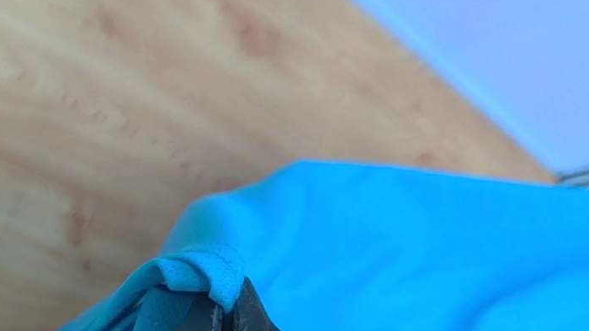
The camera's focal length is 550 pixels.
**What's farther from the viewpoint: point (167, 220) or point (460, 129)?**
point (460, 129)

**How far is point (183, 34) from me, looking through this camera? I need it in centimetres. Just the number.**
52.6

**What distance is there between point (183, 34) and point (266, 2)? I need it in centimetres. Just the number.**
13.1

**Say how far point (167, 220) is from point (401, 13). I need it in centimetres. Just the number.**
47.4

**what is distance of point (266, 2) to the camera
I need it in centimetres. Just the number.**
62.0

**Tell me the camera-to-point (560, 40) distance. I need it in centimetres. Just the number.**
78.2

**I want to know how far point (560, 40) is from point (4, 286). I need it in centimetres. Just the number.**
74.0

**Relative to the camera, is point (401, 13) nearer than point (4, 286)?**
nope

